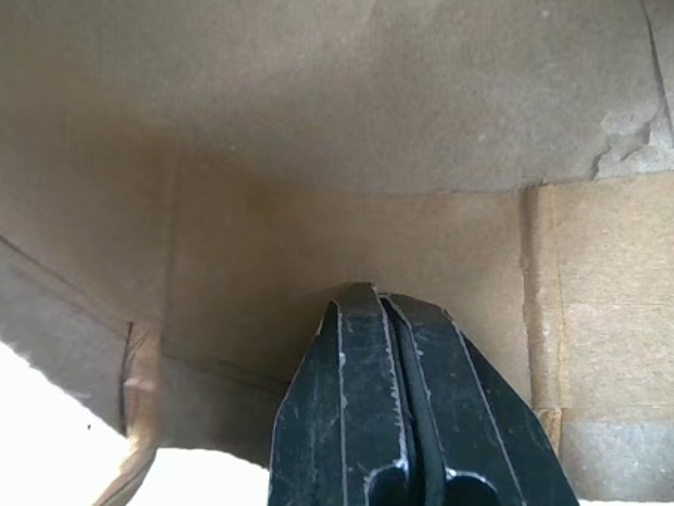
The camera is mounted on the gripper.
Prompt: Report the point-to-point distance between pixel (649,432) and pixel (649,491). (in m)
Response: 0.009 m

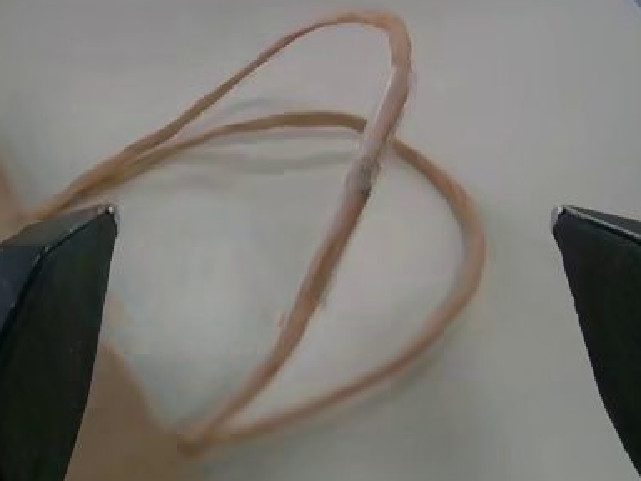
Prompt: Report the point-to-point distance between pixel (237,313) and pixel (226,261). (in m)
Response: 0.015 m

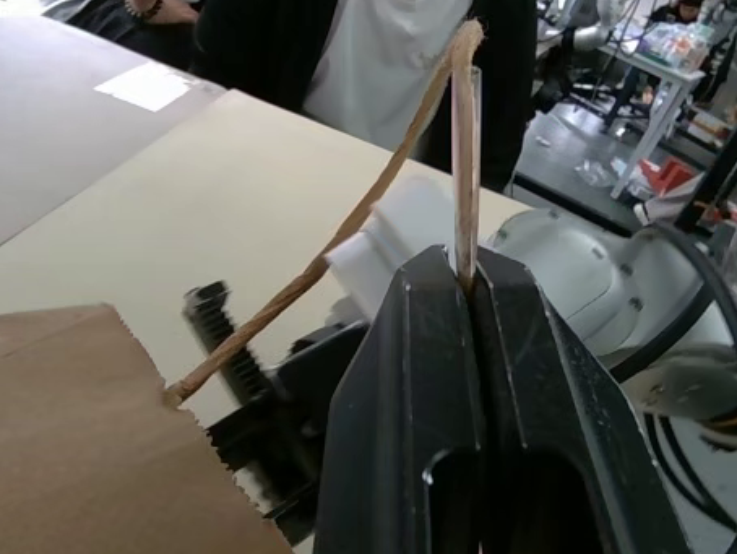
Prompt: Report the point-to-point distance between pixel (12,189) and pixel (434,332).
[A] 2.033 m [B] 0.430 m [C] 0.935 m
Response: [B] 0.430 m

